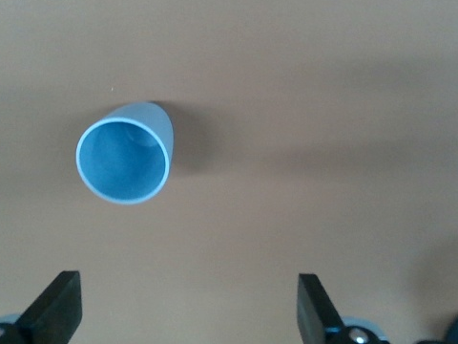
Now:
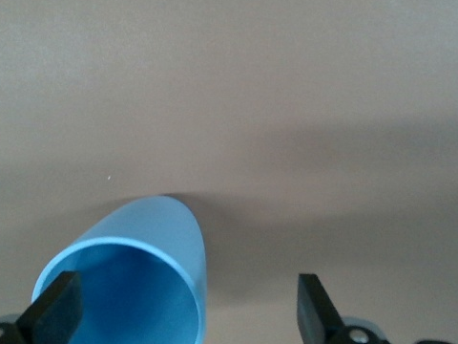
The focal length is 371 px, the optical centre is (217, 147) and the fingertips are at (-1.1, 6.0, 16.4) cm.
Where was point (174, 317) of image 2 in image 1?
[156, 169]
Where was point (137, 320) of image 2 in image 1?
[135, 171]
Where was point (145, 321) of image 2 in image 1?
[139, 172]
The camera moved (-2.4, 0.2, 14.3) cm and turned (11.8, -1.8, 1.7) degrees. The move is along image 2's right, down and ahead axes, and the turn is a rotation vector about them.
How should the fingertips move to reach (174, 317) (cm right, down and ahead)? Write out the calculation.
Match in image 1: (156, 169)
Lens distortion: small
With the camera's turn undone = (156, 169) rotated by (-11.8, 1.8, -1.7) degrees = (168, 249)
Shift in y = 249 − 317 = -68 px
Pixels from centre = 249 − 147 = 102 px
Depth = (focal length × move down − pixels from centre × move ahead) / shift = (371 × 0.2 − 102 × 14.3) / (-68) = (74.2 − 1458.6) / (-68) = -1384.4 / (-68) = 20.4 cm
Right of the camera = (x − centre x) × depth / focal length = (174 − 217) × 20.4 / 371 = -2.4 cm
Down from the camera = (y − centre y) × depth / focal length = (317 − 147) × 20.4 / 371 = 9.3 cm
Offset = (right, down, depth) − fingertips = (-2.4, 9.3, 20.4) − (-1.1, 6.0, 16.4) = (-1.3, 3.3, 4.0) cm
Would closing now pinch that exact spot? no
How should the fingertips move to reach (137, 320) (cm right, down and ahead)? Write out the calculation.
Match in image 1: (135, 171)
Lens distortion: small
With the camera's turn undone = (135, 171) rotated by (-11.8, 1.8, -1.7) degrees = (146, 252)
Shift in y = 252 − 320 = -68 px
Pixels from centre = 252 − 147 = 105 px
Depth = (focal length × move down − pixels from centre × move ahead) / shift = (371 × 0.2 − 105 × 14.3) / (-68) = (74.2 − 1501.5) / (-68) = -1427.3 / (-68) = 21.0 cm
Right of the camera = (x − centre x) × depth / focal length = (137 − 217) × 21.0 / 371 = -4.5 cm
Down from the camera = (y − centre y) × depth / focal length = (320 − 147) × 21.0 / 371 = 9.8 cm
Offset = (right, down, depth) − fingertips = (-4.5, 9.8, 21.0) − (-1.1, 6.0, 16.4) = (-3.4, 3.8, 4.6) cm
Would closing now pinch that exact spot? no
